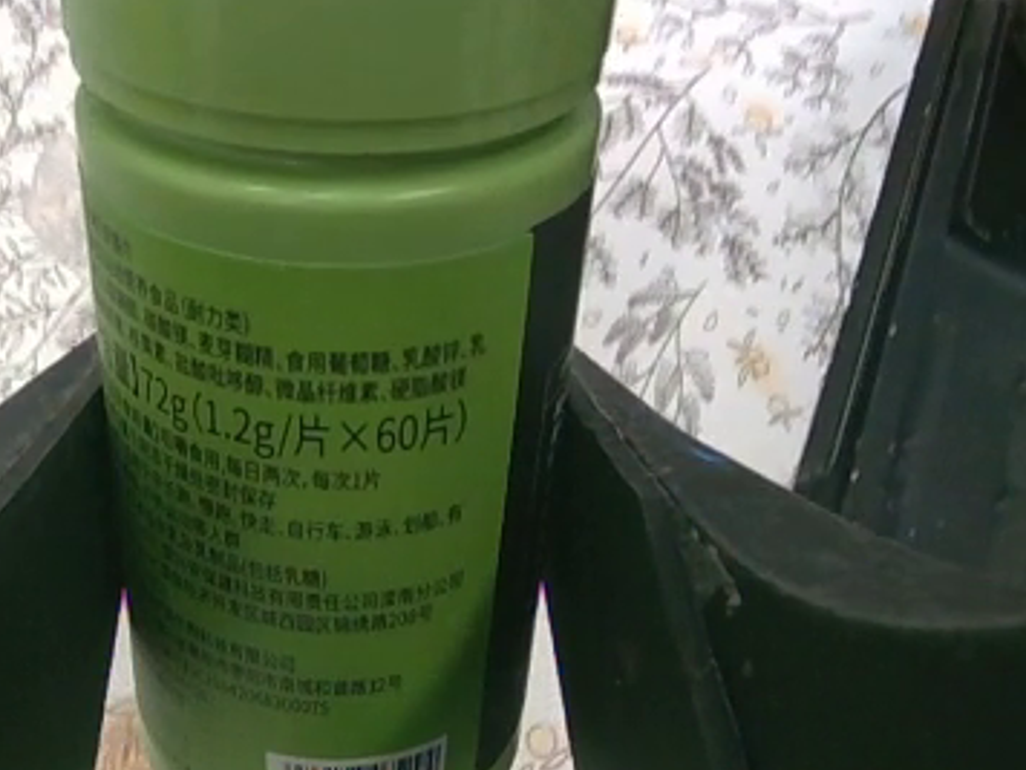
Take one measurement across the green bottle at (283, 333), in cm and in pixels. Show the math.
Real size: about 4.4 cm
Opposite edges: (99, 333), (572, 333)
Apparent size = 572 - 99 = 473 px
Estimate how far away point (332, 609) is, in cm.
10.4
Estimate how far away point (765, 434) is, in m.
0.317
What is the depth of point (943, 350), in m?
0.344
